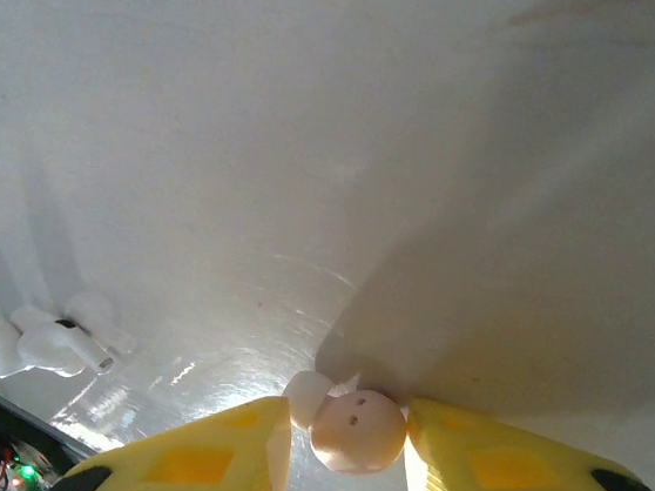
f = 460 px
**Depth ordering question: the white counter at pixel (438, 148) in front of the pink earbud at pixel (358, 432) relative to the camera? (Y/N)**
Y

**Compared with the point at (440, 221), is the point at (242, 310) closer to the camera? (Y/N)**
N

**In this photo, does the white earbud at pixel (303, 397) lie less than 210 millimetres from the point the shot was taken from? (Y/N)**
Y

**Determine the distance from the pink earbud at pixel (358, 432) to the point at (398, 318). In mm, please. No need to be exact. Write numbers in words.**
Twenty-four millimetres

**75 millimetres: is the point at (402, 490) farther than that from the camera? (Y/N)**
Y

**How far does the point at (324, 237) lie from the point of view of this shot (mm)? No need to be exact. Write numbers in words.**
Seventy-five millimetres

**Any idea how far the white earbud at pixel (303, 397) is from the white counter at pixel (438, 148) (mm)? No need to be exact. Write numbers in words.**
Sixty-two millimetres

